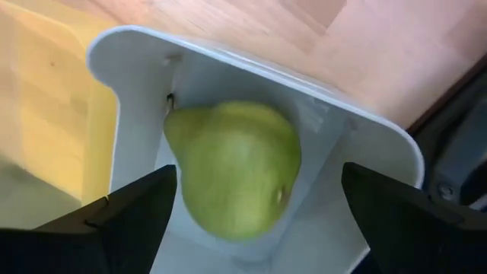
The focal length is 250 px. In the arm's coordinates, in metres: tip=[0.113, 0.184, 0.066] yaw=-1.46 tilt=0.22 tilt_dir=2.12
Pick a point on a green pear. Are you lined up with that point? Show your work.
Green pear: pixel (232, 171)
Spot straight below the gripper: (271, 152)
Offset right in the picture ≈ -0.019 m
Offset up in the picture ≈ -0.008 m
Picture right, in the arm's axes = (cos(yaw), sin(yaw)) = (cos(-1.46), sin(-1.46)) = (0.111, -0.994)
Picture up, in the arm's axes = (-sin(yaw), cos(yaw)) = (0.994, 0.111)
Move = offset right * picture right + offset up * picture up = -0.019 * (0.111, -0.994) + (-0.008) * (0.994, 0.111) = (-0.010, 0.018) m
New position = tip + move = (0.113, 0.184) + (-0.010, 0.018) = (0.103, 0.202) m
Length of the move = sqrt((-0.010)^2 + 0.018^2) = 0.021 m
Lined up (within 0.02 m)? 0.021 >= 0.02, so no
